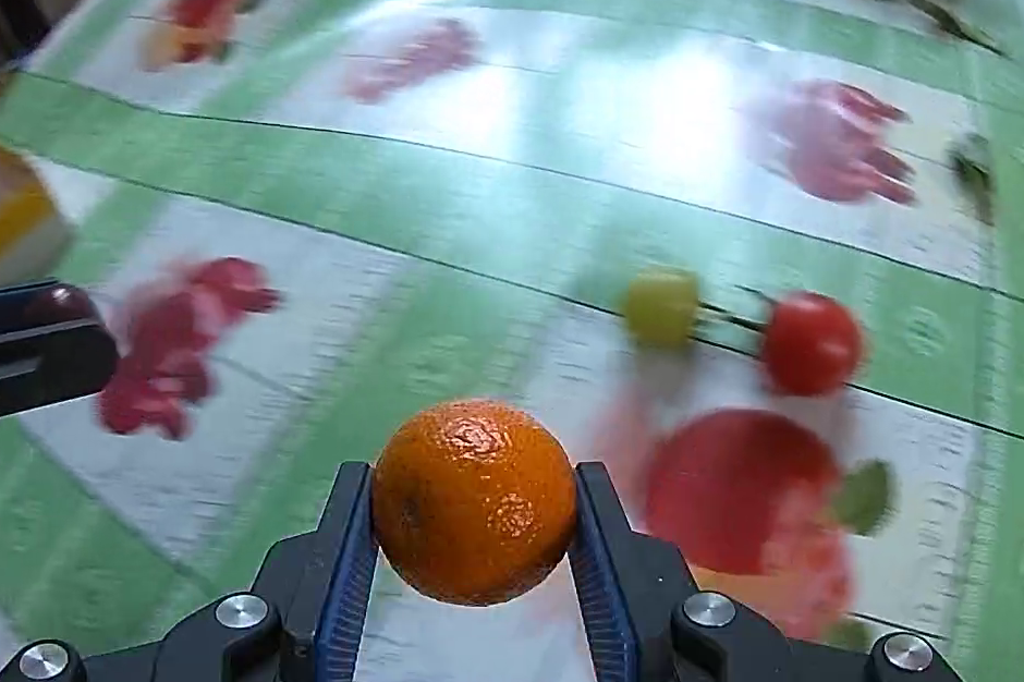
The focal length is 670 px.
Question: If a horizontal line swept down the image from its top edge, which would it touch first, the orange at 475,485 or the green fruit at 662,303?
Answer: the green fruit

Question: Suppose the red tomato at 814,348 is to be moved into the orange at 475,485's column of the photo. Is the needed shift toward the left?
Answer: yes

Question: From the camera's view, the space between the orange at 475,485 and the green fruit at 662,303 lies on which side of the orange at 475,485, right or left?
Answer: right

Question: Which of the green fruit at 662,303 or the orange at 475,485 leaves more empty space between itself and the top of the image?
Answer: the orange

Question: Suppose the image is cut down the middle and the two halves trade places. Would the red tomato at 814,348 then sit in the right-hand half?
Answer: no

